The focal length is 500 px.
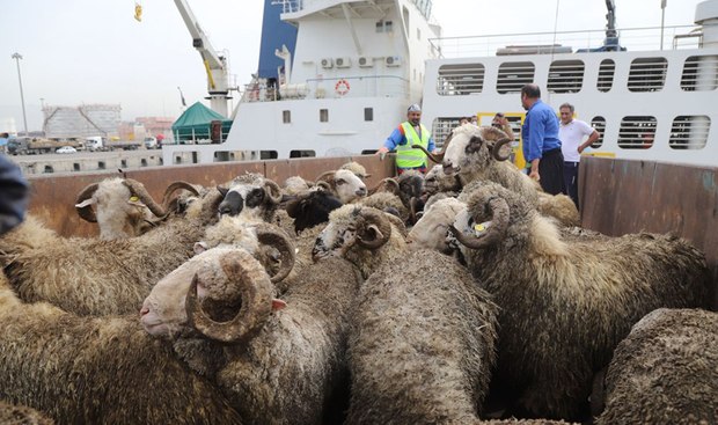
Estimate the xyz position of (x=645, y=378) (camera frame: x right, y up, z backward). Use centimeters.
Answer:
(129, -74, -227)

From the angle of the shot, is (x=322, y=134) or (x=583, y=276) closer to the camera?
(x=583, y=276)

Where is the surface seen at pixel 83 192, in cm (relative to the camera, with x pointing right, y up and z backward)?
(-266, 19, -487)

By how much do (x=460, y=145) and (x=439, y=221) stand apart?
1.91 metres

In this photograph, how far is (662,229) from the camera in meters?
4.27

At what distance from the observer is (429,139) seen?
8562mm

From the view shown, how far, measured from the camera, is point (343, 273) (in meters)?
3.88

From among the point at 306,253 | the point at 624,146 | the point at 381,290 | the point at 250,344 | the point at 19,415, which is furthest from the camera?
the point at 624,146

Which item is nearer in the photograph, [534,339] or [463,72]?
[534,339]

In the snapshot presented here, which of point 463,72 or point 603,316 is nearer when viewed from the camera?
point 603,316

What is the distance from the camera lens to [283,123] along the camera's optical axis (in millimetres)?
17641

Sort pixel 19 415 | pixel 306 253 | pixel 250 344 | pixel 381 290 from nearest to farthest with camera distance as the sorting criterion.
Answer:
pixel 19 415 < pixel 250 344 < pixel 381 290 < pixel 306 253

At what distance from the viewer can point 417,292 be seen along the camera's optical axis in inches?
117

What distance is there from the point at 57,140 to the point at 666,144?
44096 millimetres

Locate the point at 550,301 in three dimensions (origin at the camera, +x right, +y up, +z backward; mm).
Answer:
(1209, -562, -3180)

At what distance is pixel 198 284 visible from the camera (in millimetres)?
2402

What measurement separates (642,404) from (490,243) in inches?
54.4

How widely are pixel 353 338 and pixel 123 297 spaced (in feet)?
5.52

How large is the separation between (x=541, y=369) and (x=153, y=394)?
2222 mm

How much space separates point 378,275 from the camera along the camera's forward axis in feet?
11.0

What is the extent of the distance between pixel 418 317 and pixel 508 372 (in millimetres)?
904

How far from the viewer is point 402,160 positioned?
8438 millimetres

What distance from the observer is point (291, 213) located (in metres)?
5.68
